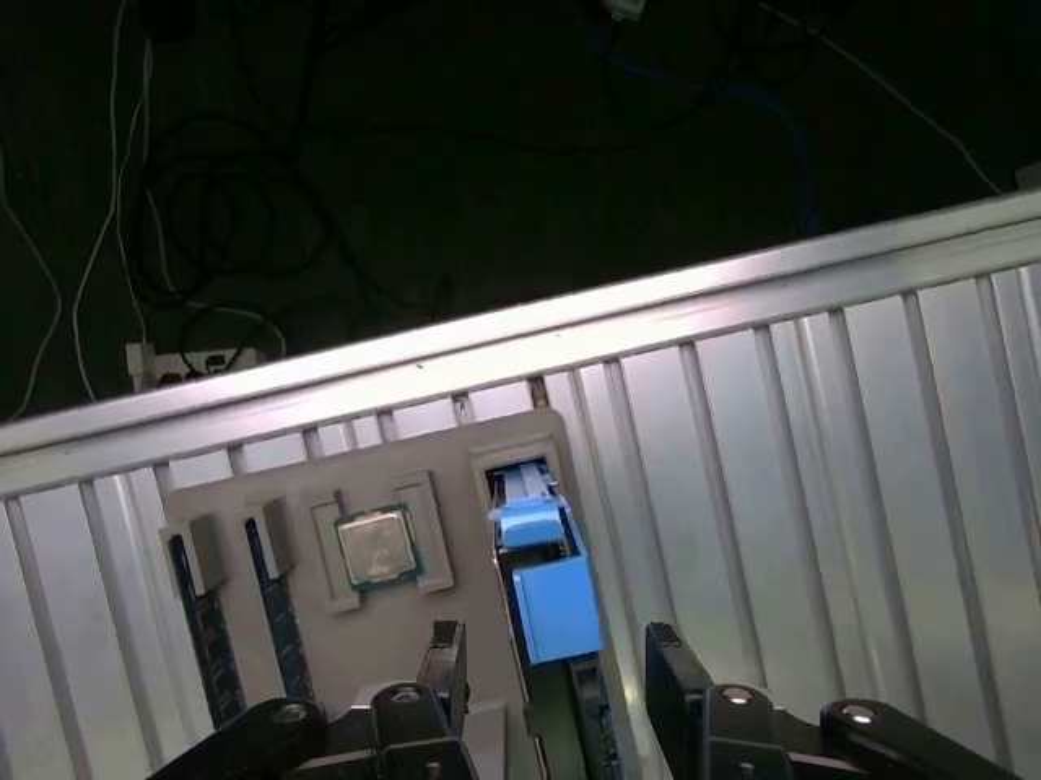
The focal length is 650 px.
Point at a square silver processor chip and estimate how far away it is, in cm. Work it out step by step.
Location: (374, 537)
Edge pixels: (369, 512), (384, 580)
Apparent size = √((384 − 369)² + (580 − 512)²) = 70 px
Real size ≈ 3.4 cm
Depth = focal length × real size / apparent size = 650 × 3.4 / 70 = 31.6 cm
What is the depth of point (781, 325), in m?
0.331
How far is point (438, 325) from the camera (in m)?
0.329
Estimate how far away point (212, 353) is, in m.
1.162
